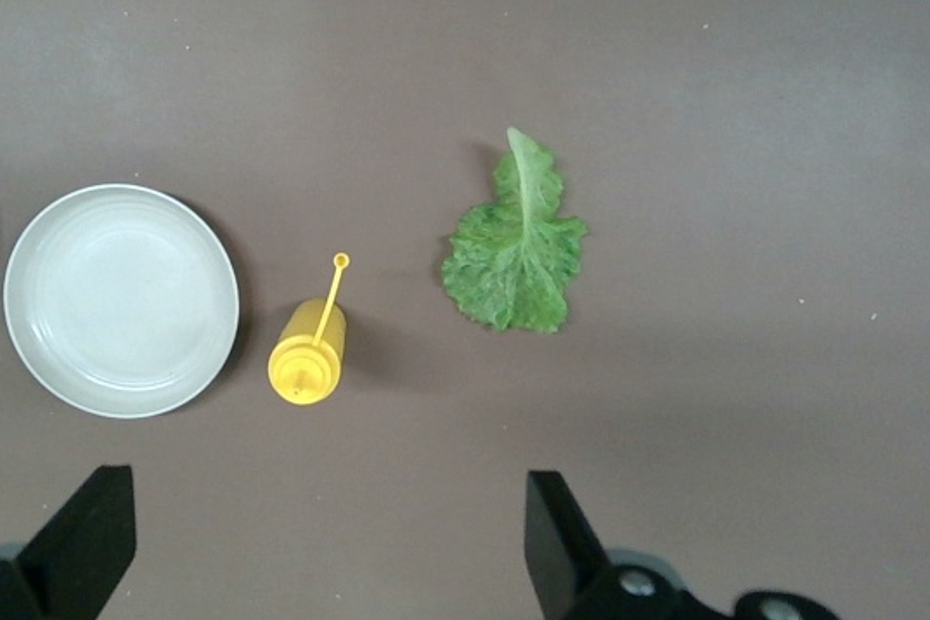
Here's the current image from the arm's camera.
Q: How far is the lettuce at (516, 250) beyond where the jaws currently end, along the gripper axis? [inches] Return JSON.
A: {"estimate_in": 15.4}
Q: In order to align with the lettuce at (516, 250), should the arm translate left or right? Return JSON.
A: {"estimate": "right"}
